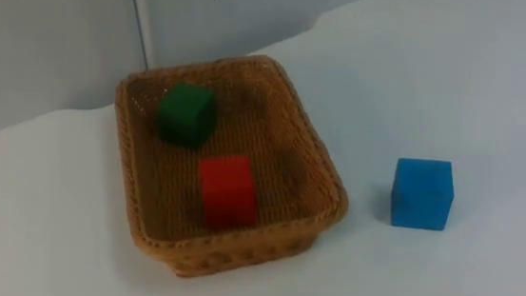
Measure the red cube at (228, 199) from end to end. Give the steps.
Physical span ≈ 6.9 cm
Edge pixels: (225, 157), (231, 227)
Apparent span = √((231 − 225)² + (227 − 157)²) = 70 px
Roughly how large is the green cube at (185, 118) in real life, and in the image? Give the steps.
Physical span ≈ 6.8 cm
Edge pixels: (179, 144), (194, 85)
Apparent span = √((194 − 179)² + (144 − 85)²) = 61 px
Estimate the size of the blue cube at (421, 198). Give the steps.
Physical span ≈ 6.6 cm
Edge pixels: (419, 227), (425, 160)
Apparent span = √((425 − 419)² + (227 − 160)²) = 67 px
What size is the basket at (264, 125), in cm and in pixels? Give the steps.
Physical span ≈ 19.5 cm
Edge pixels: (125, 183), (321, 143)
Apparent span = √((321 − 125)² + (183 − 143)²) = 200 px
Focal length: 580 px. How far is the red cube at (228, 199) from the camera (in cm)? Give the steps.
Depth = focal length × physical span / apparent span = 580 × 6.9 / 70 = 57.2 cm
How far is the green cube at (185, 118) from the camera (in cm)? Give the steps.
Depth = focal length × physical span / apparent span = 580 × 6.8 / 61 = 64.7 cm
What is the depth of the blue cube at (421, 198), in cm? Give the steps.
Depth = focal length × physical span / apparent span = 580 × 6.6 / 67 = 57.1 cm
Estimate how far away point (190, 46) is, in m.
0.803
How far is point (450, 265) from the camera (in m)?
0.544
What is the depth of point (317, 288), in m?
0.532
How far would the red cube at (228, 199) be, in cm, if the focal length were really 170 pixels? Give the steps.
Depth = focal length × physical span / apparent span = 170 × 6.9 / 70 = 16.8 cm
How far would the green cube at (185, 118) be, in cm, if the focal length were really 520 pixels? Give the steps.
Depth = focal length × physical span / apparent span = 520 × 6.8 / 61 = 58.0 cm
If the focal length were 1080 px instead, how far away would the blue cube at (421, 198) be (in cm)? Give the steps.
Depth = focal length × physical span / apparent span = 1080 × 6.6 / 67 = 106.4 cm
